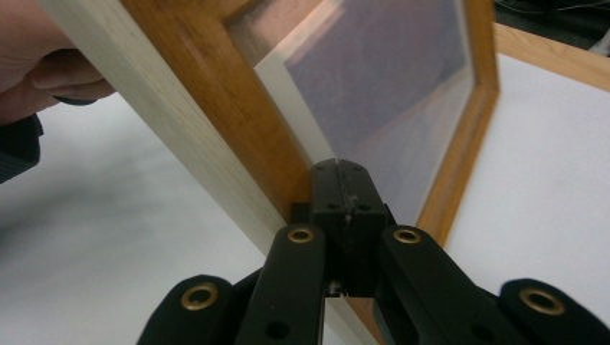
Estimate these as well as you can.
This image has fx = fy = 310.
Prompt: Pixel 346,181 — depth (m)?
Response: 0.096 m.

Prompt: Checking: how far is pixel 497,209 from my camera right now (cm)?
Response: About 21.5 cm from the camera.

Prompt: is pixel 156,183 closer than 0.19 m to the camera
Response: nope

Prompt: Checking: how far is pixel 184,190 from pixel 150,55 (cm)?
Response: That's roughly 19.3 cm.

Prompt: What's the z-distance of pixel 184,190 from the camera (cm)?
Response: 24.9 cm from the camera.

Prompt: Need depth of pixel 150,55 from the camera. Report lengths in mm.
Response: Around 71 mm.

